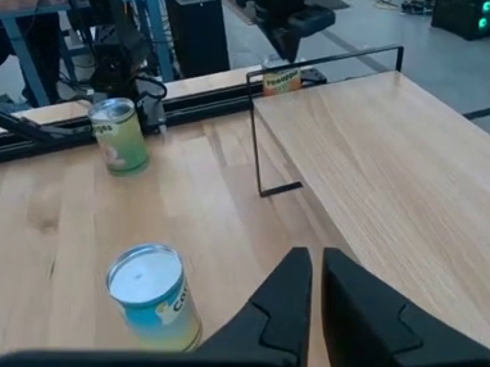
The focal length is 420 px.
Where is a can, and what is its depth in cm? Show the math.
Pixel: (146, 281)
Endpoints: (122, 310), (189, 290)
Size in the image = sqrt((189 - 122)^2 + (310 - 290)^2) = 70 px
True size: about 5.9 cm
Distance from the camera = focal length * true size / size in the image = 420 * 5.9 / 70 = 35.4 cm
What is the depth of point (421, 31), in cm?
356.2
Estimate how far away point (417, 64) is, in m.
3.064
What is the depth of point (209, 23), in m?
2.487
